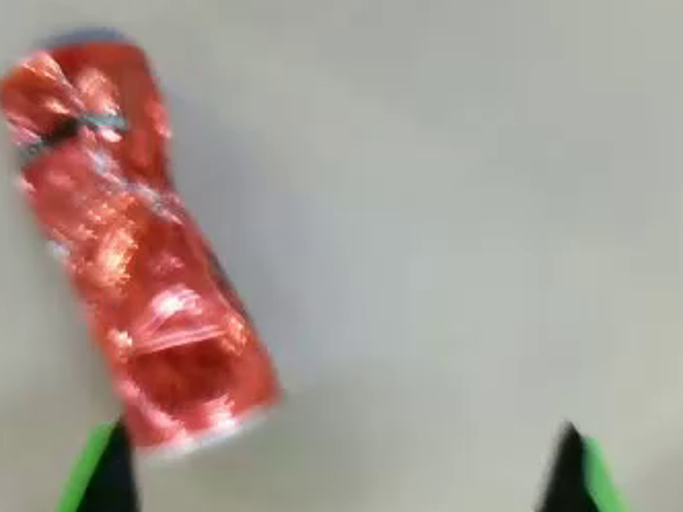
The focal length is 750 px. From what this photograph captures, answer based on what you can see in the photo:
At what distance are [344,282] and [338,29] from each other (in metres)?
0.096

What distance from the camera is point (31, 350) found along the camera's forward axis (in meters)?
0.245

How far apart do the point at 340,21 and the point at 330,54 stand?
1.4 centimetres

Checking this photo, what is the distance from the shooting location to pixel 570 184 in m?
0.295

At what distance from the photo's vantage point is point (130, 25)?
0.259 metres

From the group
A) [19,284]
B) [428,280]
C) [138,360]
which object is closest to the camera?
[138,360]

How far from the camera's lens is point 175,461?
255 mm

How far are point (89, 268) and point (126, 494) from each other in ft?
0.333

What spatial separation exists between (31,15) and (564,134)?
21.4 centimetres

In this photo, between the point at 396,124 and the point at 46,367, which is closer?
the point at 46,367

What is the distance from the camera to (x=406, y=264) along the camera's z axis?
10.91 inches

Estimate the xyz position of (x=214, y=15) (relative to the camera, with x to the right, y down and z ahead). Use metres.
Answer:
(-0.046, -0.090, 0.266)

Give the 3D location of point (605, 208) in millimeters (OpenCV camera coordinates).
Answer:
(110, -20, 298)

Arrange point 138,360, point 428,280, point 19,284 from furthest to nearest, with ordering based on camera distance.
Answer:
point 428,280 > point 19,284 > point 138,360

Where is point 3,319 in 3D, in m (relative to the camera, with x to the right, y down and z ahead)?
(-0.119, 0.022, 0.244)

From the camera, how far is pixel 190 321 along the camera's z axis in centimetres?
21.6

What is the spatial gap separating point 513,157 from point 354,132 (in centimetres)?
6.5

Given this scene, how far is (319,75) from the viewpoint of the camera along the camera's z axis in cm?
27.4

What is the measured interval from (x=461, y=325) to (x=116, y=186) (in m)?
0.139

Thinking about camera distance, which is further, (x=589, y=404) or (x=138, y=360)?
(x=589, y=404)

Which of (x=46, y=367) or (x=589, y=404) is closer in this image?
(x=46, y=367)

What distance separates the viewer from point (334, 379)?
0.882ft

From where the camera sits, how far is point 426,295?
0.913 feet
